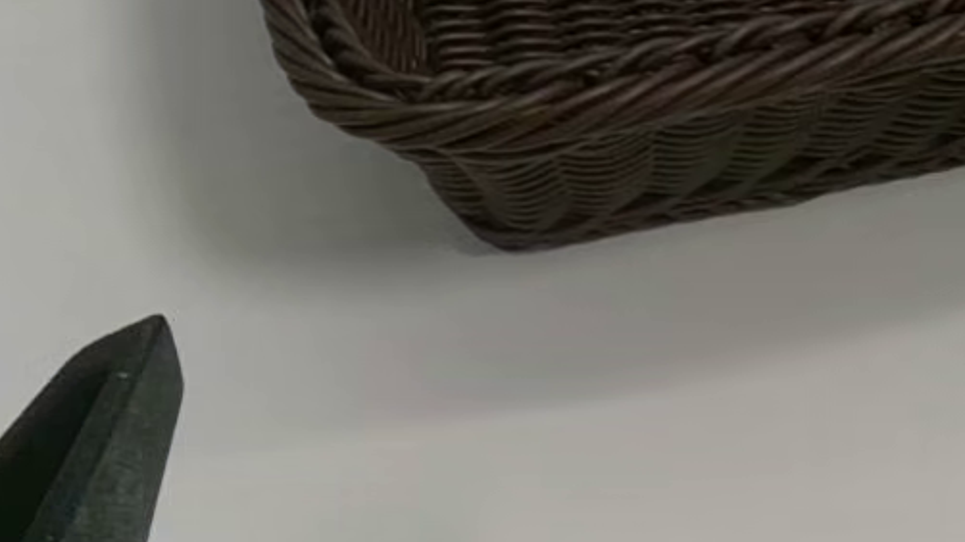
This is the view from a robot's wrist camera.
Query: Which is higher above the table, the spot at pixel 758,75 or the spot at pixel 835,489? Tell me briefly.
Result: It's the spot at pixel 758,75.
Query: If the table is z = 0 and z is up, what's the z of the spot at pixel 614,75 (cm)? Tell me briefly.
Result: Its height is 9.7 cm.
